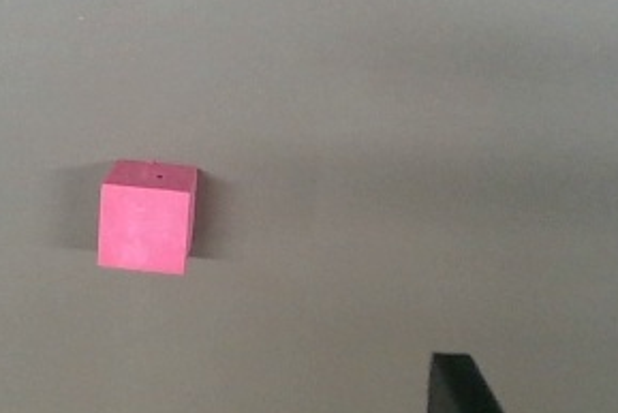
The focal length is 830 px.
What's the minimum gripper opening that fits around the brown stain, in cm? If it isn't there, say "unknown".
unknown
